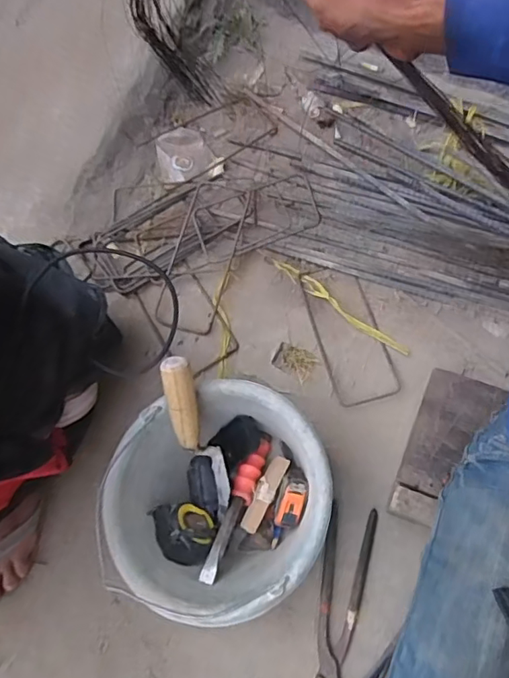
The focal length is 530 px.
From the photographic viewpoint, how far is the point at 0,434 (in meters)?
0.57

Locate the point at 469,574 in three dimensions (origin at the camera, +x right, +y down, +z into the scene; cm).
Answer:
(15.2, 16.3, 34.8)

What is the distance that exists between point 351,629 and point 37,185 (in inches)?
32.09

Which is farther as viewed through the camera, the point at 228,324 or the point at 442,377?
the point at 228,324

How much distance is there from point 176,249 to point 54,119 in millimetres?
286

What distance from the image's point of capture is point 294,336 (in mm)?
806

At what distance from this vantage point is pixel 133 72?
0.89 meters

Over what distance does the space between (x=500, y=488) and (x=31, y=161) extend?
0.86 meters

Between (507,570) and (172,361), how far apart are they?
15.46 inches

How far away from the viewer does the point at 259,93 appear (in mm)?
970

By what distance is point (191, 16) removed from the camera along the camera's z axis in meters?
0.92

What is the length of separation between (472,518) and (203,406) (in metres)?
0.37

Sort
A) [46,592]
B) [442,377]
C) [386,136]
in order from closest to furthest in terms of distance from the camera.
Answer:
1. [442,377]
2. [46,592]
3. [386,136]

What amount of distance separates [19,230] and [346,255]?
525mm

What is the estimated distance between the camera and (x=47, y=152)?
92.2cm

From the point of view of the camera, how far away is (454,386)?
2.048ft

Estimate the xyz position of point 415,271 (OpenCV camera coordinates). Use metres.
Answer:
(0.262, -0.109, 0.801)

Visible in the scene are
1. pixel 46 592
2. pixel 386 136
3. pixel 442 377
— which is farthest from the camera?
pixel 386 136

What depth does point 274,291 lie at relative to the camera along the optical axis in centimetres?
84.4

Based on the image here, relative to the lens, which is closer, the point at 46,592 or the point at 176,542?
the point at 176,542

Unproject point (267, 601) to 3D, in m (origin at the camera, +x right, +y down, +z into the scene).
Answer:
(0.021, 0.275, 0.565)

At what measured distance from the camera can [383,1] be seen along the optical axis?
38.2 centimetres

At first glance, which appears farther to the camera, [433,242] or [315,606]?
[433,242]
